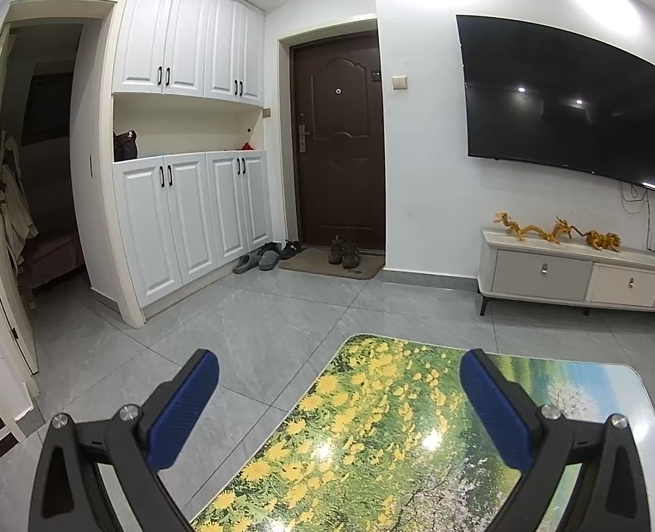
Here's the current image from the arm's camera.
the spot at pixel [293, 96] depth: 228 cm
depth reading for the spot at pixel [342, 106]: 216 cm
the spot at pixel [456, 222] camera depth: 155 cm
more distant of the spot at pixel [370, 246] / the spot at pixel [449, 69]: the spot at pixel [370, 246]
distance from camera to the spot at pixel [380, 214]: 233 cm
